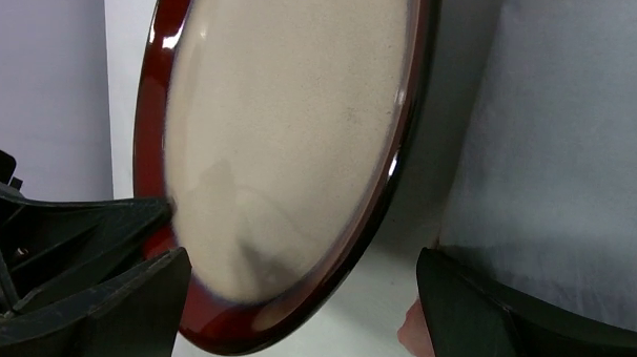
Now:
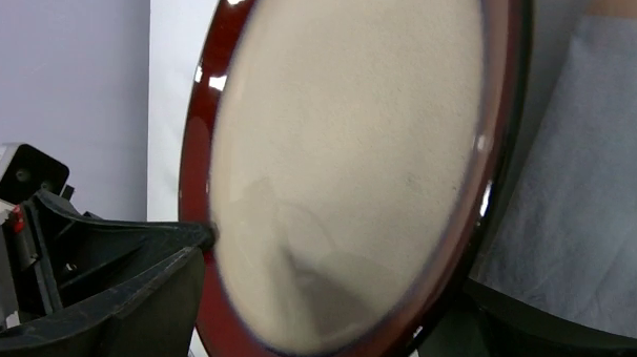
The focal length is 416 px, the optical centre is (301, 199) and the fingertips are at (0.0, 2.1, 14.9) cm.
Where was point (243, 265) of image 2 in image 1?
[202, 238]
